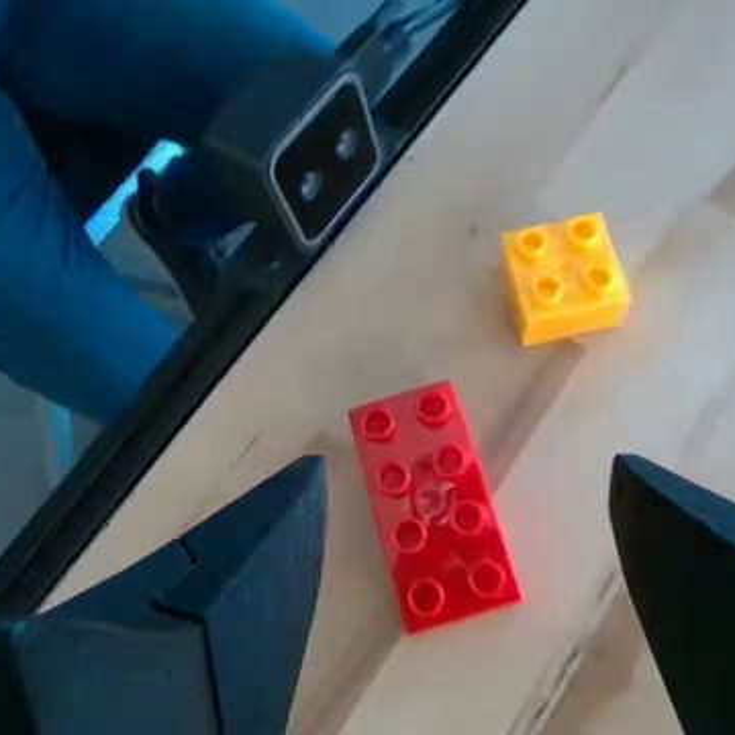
Question: Reading the scene right to left like a line of text, which comes first, the yellow block @ <564, 280> or the red block @ <435, 507>?
Answer: The yellow block

Question: If you cut out the red block @ <435, 507> and the yellow block @ <564, 280> and pasted them in a row reversing their left-to-right order, which would be leftmost, the yellow block @ <564, 280> or the red block @ <435, 507>?
Answer: The yellow block

